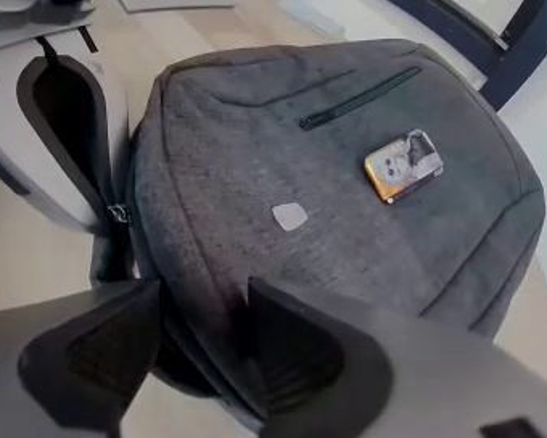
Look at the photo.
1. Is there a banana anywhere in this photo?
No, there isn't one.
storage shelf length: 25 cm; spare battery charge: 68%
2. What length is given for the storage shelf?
25 cm
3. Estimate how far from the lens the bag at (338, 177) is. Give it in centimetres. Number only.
19
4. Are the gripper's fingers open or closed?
The gripper is open, with a gap between its two fingers.
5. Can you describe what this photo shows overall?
A dark grey fabric backpack lies on a pale surface, with a small metallic-looking rectangular item, partly orange with a picture on it, resting on top. Two gripper fingers with black pads reach in from the bottom edge, and a white and black piece of equipment is at the left.
